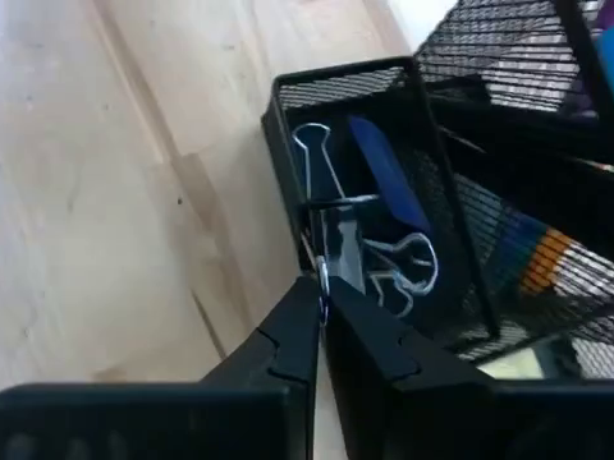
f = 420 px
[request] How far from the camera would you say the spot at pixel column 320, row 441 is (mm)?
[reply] 162 millimetres.
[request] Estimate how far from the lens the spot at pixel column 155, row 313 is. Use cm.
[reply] 15.5 centimetres, roughly.
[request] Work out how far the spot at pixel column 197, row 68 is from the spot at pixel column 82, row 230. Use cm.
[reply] Just about 8.1 centimetres.
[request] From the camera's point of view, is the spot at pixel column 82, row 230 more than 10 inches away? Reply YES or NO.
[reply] NO
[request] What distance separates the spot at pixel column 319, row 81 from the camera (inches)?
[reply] The depth is 6.2 inches.
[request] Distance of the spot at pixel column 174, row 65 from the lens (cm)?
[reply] About 17.0 centimetres from the camera.
